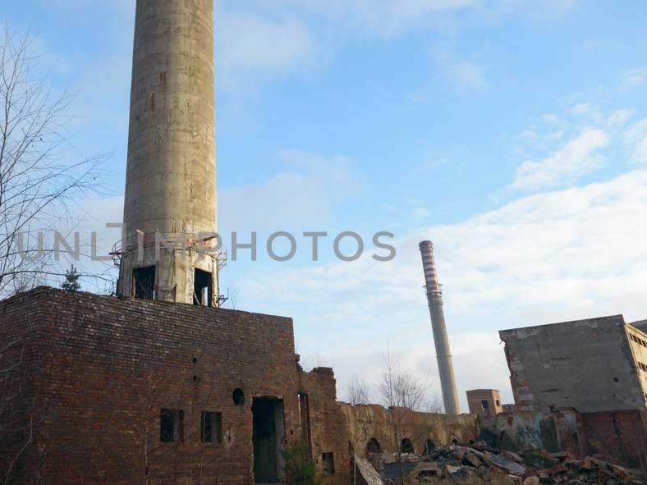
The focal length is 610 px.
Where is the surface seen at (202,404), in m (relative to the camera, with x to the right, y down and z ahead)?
(-2.41, 3.18, 11.69)

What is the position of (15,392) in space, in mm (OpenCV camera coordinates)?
(-5133, 2519, 9327)

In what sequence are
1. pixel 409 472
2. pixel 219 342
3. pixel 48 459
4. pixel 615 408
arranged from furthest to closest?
pixel 615 408, pixel 409 472, pixel 219 342, pixel 48 459

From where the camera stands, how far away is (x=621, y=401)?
3420 centimetres

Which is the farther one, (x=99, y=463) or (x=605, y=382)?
(x=605, y=382)

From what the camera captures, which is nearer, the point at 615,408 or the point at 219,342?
the point at 219,342

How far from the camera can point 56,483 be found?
8.82 m

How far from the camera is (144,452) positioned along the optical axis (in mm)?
10210

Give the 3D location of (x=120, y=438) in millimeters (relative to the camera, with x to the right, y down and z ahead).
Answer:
(-3482, 3367, 9904)

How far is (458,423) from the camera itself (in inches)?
1045

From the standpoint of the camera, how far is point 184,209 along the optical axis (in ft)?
57.3

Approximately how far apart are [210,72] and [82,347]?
12.5 metres

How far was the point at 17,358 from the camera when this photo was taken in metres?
9.37

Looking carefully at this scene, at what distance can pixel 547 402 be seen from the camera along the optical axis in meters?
35.3

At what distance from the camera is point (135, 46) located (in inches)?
777

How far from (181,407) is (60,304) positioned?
10.1 ft

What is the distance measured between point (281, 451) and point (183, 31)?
1356 centimetres

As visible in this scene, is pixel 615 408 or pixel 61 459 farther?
pixel 615 408

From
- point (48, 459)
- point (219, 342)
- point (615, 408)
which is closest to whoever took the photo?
point (48, 459)

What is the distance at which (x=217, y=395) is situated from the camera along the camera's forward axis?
39.6 feet

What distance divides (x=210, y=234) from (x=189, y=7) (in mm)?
8005

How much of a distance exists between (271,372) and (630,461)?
66.8 feet

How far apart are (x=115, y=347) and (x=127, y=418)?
127 centimetres
